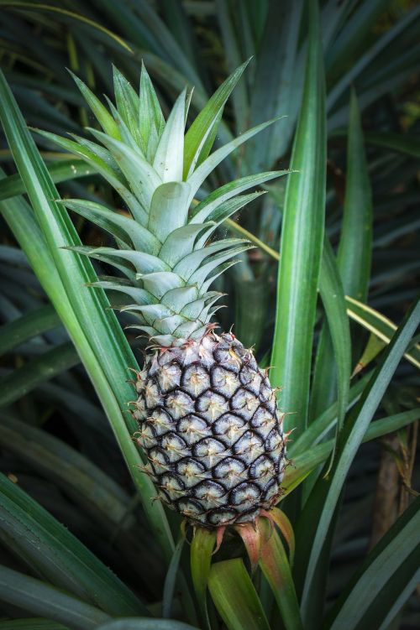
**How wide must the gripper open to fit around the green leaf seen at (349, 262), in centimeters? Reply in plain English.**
Approximately 3.9 centimetres.

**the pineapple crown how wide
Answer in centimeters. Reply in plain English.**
Looks like 20.3 centimetres.

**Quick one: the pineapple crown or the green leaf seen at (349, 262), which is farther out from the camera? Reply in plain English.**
It's the green leaf.

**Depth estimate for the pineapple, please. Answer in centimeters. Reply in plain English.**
It's 65.9 centimetres away.

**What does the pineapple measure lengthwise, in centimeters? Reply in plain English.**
Around 33.4 centimetres, longest side.

